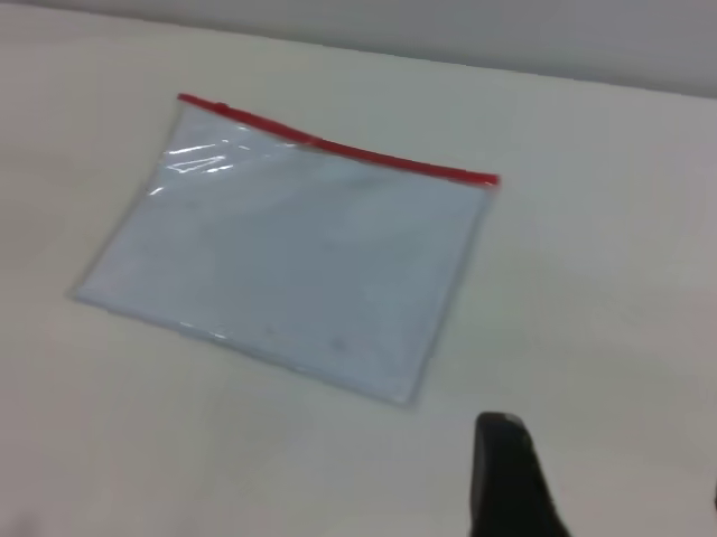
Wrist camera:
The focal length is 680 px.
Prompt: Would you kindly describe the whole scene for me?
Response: A translucent pouch with a red zip strip lies at an angle on a plain, whitish surface. A dark, slightly blurred gripper finger reaches in from the bottom edge, to the right of centre. A greyish band runs along the top of the view, beyond the edge of the surface.

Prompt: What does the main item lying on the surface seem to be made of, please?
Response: Translucent plastic

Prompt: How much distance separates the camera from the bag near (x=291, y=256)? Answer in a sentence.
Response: It's roughly 0.582 m from the lens.

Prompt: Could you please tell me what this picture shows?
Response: The picture shows a flat, translucent zip pouch with a red strip along its top edge, lying on a pale surface, with a dark gripper finger at the bottom.

